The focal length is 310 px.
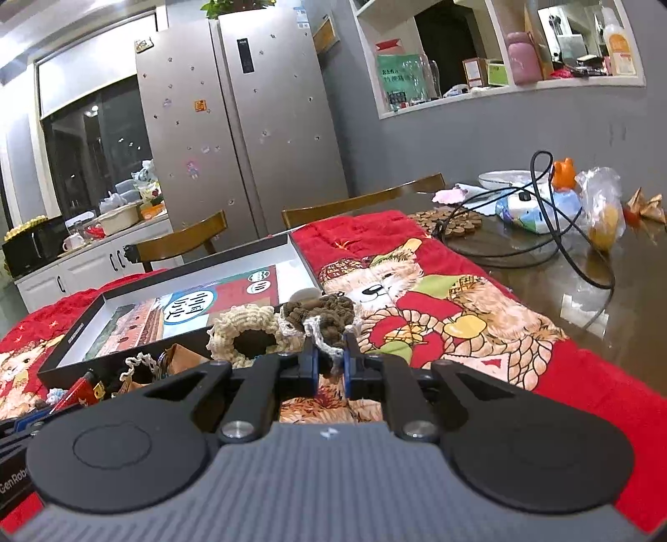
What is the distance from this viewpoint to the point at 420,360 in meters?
0.207

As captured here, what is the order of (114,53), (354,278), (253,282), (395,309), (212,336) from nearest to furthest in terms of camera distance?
(212,336) → (395,309) → (354,278) → (253,282) → (114,53)

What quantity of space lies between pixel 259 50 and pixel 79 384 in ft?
5.342

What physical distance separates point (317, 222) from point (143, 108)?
124.8 cm

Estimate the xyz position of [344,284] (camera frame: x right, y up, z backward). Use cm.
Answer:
(1.5, -2.1, -34.3)

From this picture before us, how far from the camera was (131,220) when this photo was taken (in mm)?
1698

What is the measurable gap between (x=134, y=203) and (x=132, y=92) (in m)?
0.901

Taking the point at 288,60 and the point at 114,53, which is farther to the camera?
the point at 114,53

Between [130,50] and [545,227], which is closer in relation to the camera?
[545,227]

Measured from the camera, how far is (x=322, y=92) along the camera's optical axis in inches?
57.33

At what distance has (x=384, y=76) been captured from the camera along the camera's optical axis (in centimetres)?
108.7

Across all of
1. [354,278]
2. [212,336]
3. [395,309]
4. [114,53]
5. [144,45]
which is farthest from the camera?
[114,53]

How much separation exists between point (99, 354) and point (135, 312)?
0.332 ft

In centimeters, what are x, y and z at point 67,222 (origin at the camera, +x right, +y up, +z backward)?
(-192.1, 30.7, -165.5)

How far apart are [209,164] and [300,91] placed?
591 mm

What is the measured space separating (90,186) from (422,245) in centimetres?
247.0

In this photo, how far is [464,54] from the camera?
7.314ft

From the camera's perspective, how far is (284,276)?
1.271 ft

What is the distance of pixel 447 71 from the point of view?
85.70 inches

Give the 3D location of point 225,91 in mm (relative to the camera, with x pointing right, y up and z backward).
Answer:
(-510, 841, -1285)

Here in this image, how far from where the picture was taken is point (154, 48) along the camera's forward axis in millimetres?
1073

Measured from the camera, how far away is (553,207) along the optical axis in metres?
0.368

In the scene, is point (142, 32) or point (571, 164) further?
point (142, 32)
